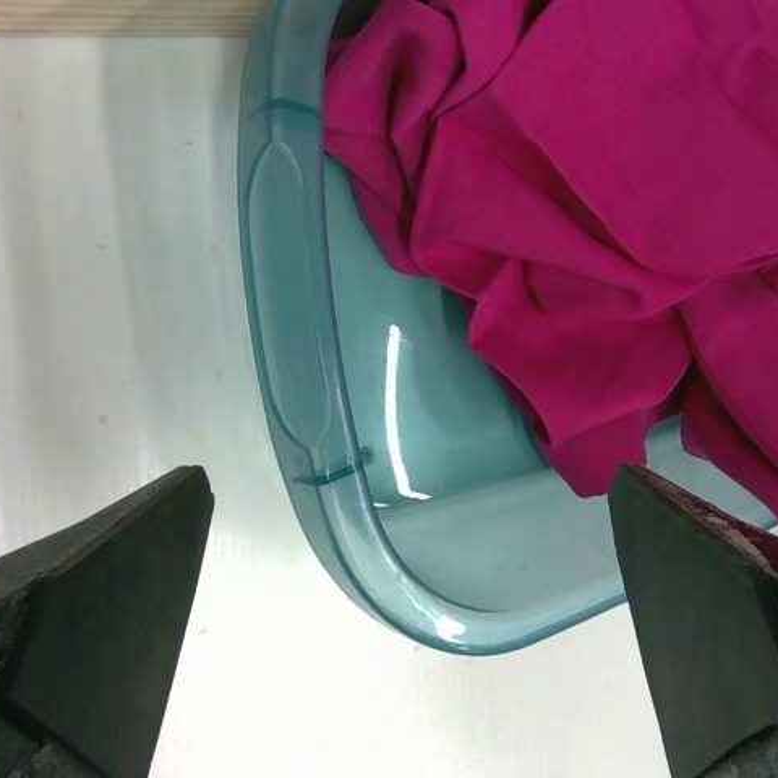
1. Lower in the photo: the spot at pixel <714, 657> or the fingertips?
the spot at pixel <714, 657>
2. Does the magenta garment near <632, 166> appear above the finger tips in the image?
yes
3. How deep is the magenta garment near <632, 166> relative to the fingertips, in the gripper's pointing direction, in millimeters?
159 mm
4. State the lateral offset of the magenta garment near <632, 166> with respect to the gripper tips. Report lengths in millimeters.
87 mm to the right
